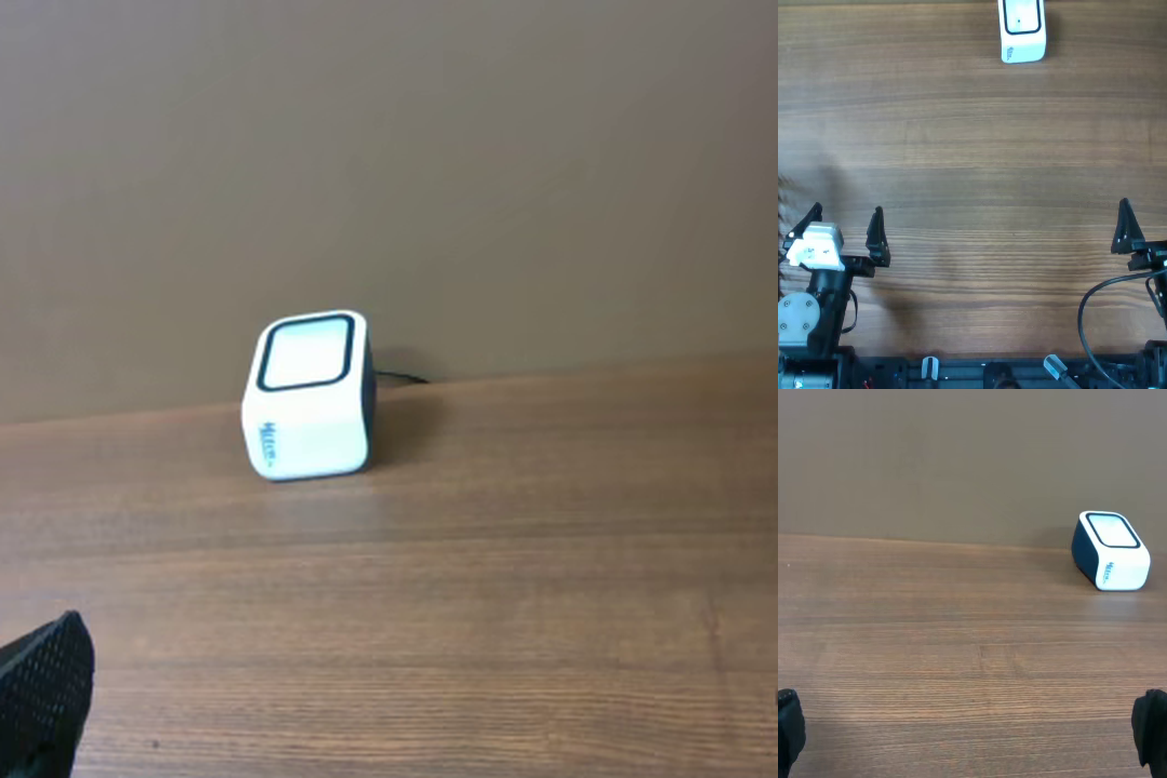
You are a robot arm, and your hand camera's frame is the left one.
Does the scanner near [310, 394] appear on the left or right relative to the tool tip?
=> Left.
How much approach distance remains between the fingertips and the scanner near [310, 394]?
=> ~39.0 cm.
